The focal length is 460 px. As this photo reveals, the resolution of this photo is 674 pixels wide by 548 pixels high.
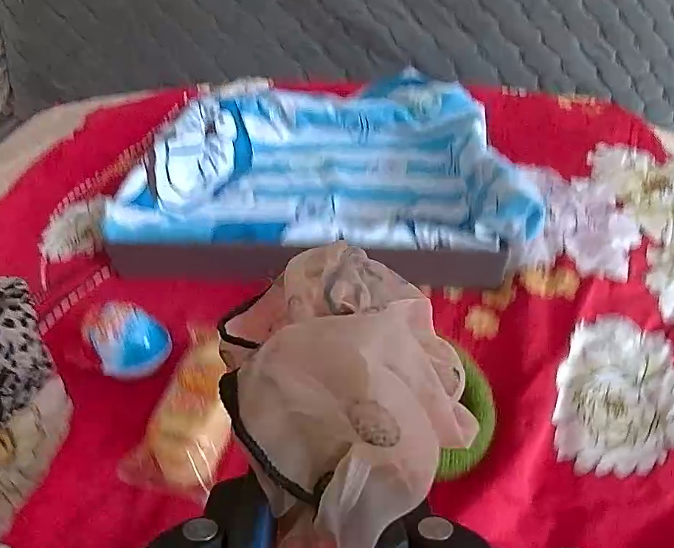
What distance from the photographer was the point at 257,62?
65.8 centimetres

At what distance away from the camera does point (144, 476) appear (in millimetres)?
210

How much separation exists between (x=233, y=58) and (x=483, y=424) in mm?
657

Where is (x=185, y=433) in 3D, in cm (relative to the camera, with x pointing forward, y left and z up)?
(21.5, 7.9, -8.1)

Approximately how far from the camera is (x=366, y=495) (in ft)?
0.241

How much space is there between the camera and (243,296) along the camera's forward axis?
31.9 cm

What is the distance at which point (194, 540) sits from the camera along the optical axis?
2.64 inches

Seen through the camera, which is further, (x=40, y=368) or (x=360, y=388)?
(x=40, y=368)

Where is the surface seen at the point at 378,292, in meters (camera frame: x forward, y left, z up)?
(0.120, -0.011, -0.005)

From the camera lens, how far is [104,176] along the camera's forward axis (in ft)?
1.466

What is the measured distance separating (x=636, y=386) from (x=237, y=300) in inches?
10.81

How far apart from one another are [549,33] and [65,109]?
0.809 meters

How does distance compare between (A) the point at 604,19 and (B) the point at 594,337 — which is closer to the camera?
(B) the point at 594,337

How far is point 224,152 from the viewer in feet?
1.491

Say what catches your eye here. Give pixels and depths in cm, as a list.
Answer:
- beige sheer scrunchie (353,377): 8.2 cm
- blue egg-shaped toy pack (124,337): 25.6 cm

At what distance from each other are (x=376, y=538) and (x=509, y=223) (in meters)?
0.237

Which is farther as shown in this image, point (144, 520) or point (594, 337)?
point (594, 337)

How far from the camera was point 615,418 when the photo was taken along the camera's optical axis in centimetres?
21.6
